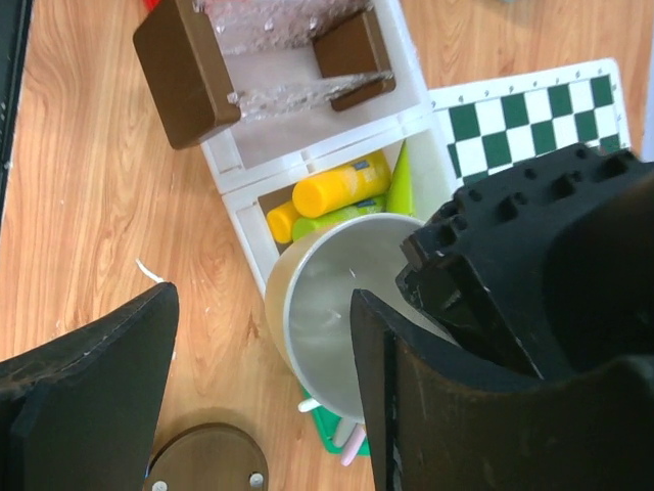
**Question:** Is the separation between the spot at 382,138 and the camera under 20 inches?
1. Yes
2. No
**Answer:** 1

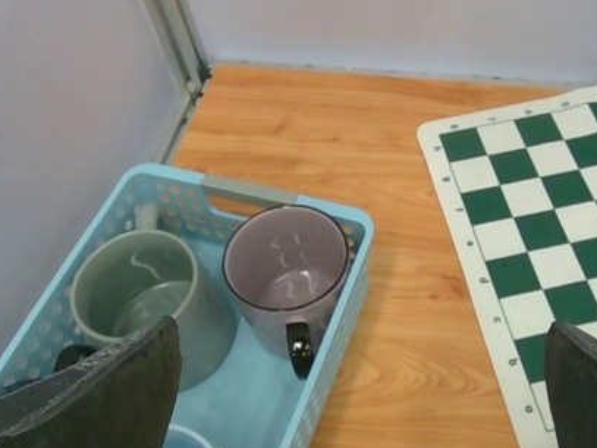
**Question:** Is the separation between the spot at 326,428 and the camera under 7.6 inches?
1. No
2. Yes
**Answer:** 1

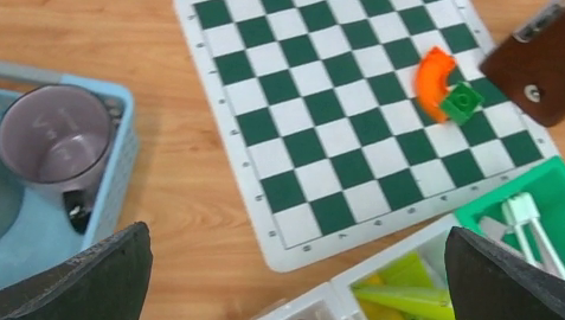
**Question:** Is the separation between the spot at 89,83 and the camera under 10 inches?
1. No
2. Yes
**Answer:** 1

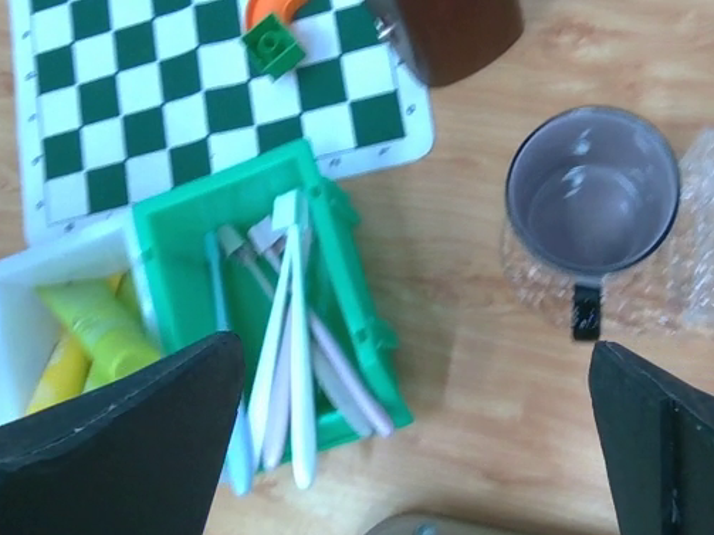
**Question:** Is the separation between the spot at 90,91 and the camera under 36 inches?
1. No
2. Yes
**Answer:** 2

